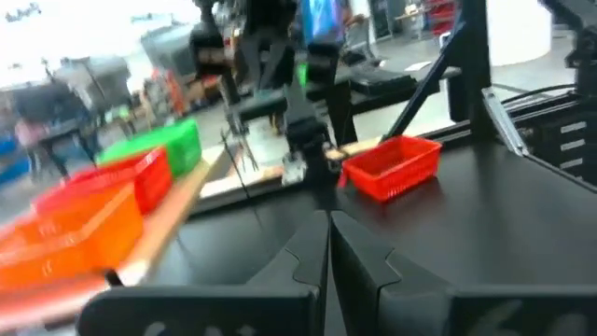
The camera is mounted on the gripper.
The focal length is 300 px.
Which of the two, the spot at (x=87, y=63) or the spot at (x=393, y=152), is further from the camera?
The spot at (x=87, y=63).
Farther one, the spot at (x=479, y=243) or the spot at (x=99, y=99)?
The spot at (x=99, y=99).
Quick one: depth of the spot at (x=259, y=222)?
59.4 centimetres.
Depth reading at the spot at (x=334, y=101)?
100.3 centimetres.
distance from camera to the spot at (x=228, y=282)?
46.4 centimetres.
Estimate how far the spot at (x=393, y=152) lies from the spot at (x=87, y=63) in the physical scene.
473.9 centimetres.
